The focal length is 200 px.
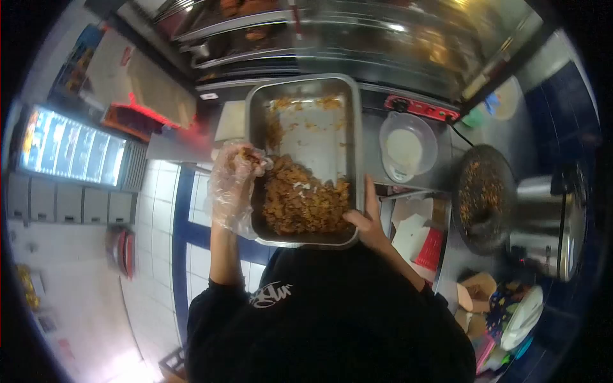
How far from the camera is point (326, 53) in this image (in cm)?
40.5

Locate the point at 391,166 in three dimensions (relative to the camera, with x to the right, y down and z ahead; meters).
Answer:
(0.235, -0.066, 0.513)

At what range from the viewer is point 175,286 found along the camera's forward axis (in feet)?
4.79

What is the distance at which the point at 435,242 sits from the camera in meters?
0.74

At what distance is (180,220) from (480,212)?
1.98 metres

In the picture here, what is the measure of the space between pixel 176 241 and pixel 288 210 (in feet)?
5.51

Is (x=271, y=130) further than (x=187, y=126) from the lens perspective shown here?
No

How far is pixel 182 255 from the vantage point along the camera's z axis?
147.5 cm

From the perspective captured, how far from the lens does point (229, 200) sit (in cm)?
25.6

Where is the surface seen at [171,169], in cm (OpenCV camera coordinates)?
(-125.6, -18.8, 149.8)

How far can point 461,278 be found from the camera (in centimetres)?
45.6

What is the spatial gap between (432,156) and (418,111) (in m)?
0.14

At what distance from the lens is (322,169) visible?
385 millimetres

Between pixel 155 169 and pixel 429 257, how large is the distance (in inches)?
87.89

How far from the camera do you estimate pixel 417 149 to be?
1.566 feet

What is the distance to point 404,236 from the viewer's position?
874 millimetres

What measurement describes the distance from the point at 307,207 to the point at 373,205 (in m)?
0.13

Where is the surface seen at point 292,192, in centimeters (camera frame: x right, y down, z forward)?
(-3.0, 0.5, 39.2)

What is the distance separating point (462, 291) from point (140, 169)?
2497mm
